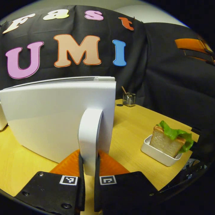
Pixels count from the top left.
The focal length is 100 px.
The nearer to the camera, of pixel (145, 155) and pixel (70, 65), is pixel (145, 155).
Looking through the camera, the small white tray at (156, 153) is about 228 millimetres away.
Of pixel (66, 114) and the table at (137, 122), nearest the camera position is pixel (66, 114).
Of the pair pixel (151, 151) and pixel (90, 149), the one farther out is pixel (151, 151).
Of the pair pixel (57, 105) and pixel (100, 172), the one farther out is pixel (57, 105).
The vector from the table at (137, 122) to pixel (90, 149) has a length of 421 millimetres.
